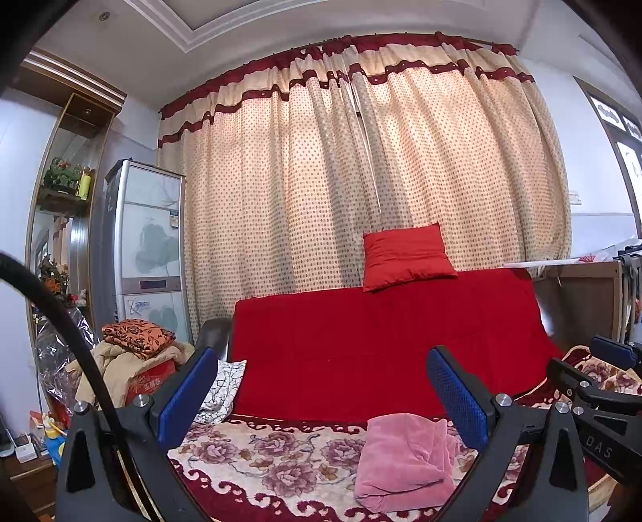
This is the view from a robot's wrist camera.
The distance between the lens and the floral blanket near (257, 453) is 55.2 cm.
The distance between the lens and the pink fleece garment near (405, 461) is 36.1 cm.
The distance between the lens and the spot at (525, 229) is 96.9 cm.
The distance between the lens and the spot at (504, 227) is 100.9 cm.
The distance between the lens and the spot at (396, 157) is 121.6 cm.
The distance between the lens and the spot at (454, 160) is 106.1 cm.
